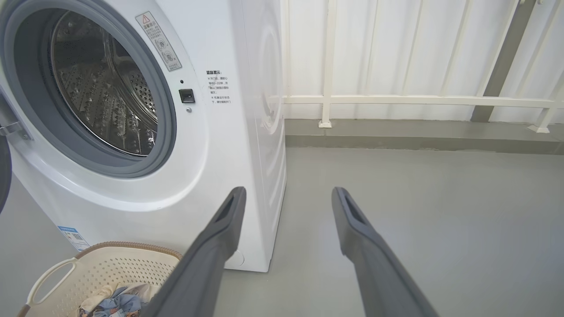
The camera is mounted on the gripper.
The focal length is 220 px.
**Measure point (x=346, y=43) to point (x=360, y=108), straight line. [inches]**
14.5

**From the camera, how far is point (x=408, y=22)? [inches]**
37.2

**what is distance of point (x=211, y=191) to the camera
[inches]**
15.9

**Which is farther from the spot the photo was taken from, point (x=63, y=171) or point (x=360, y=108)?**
point (x=360, y=108)

